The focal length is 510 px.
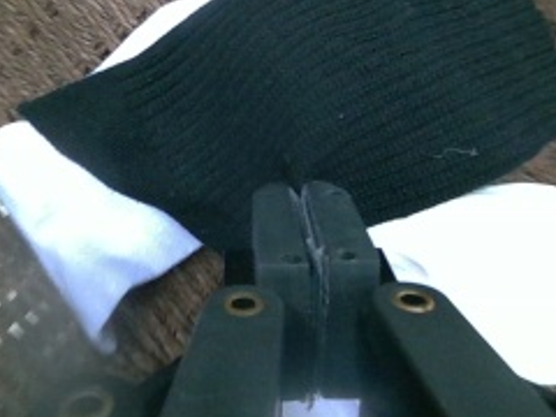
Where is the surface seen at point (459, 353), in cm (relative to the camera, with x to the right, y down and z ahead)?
(2.2, 1.7, 6.2)

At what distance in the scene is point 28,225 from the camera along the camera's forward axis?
0.19 metres

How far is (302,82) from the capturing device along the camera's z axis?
0.18 m

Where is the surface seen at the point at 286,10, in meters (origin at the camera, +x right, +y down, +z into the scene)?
(0.003, -0.069, 0.175)

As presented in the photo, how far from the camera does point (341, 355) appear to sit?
0.277 ft

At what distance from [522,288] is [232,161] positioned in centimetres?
12.1

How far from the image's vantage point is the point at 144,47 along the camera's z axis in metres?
0.18

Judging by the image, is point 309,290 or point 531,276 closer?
point 309,290

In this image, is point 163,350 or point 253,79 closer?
point 253,79

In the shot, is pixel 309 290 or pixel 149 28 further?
pixel 149 28

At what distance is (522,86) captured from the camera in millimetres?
188

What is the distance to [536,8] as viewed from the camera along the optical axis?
190mm

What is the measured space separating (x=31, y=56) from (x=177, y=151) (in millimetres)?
78

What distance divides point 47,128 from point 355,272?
0.15 metres

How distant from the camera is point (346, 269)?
83 mm

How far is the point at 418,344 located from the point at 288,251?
2.9 centimetres

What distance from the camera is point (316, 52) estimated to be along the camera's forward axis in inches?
6.93
